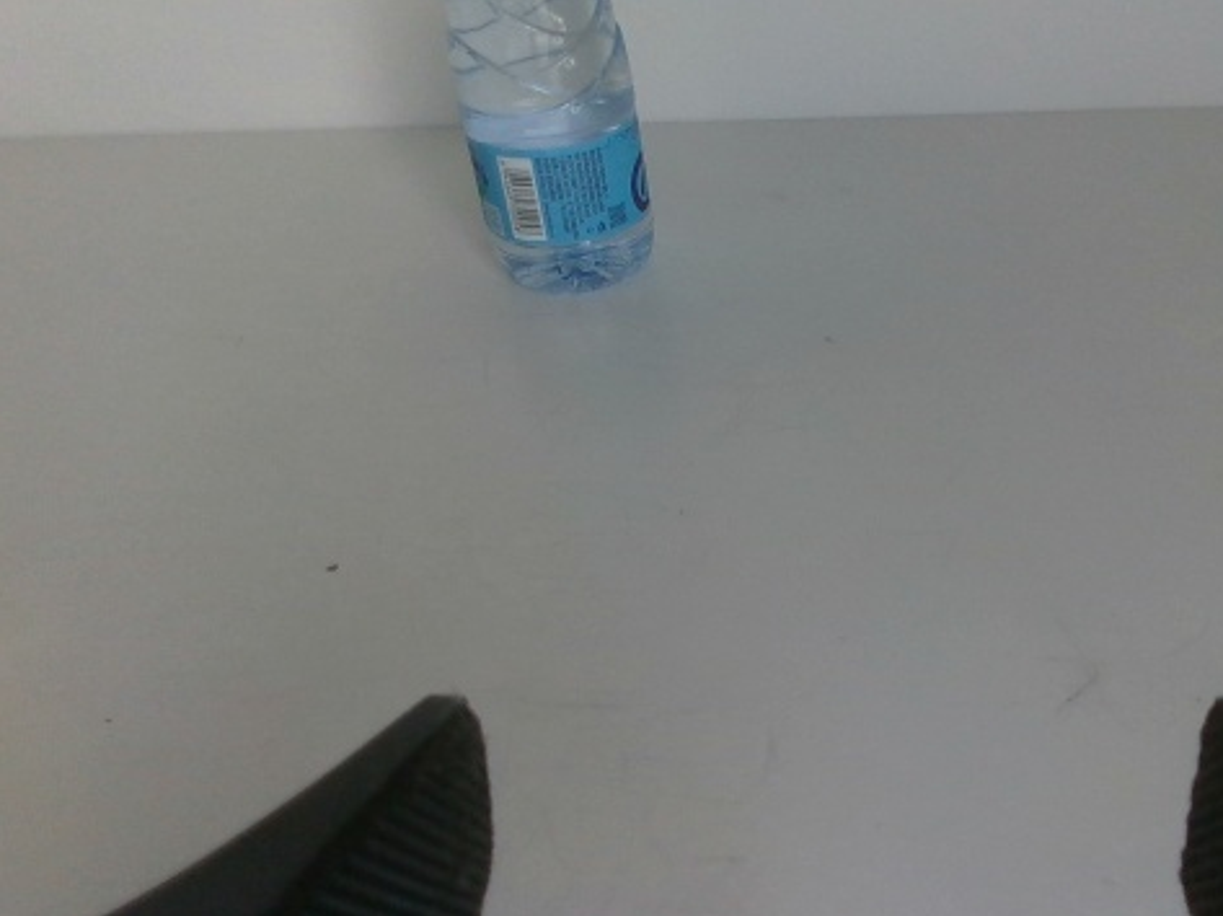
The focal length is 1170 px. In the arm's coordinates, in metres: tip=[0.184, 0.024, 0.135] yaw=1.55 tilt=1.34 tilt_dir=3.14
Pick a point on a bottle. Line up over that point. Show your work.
Bottle: pixel (536, 47)
Spot straight below the gripper: below the picture
Offset right in the picture ≈ -0.096 m
Offset up in the picture ≈ 0.342 m
Picture right, in the arm's axes = (cos(yaw), sin(yaw)) = (cos(1.55), sin(1.55)) = (0.021, 1.000)
Picture up, in the arm's axes = (-sin(yaw), cos(yaw)) = (-1.000, 0.021)
Move = offset right × picture right + offset up × picture up = -0.096 × (0.021, 1.000) + 0.342 × (-1.000, 0.021) = (-0.344, -0.089) m
Goal = tip + move = (0.184, 0.024) + (-0.344, -0.089) = (-0.160, -0.065) m
Distance to move = √((-0.344)² + (-0.089)²) = 0.355 m
Lined up already (within 0.02 m)? 0.355 ≥ 0.02, so no
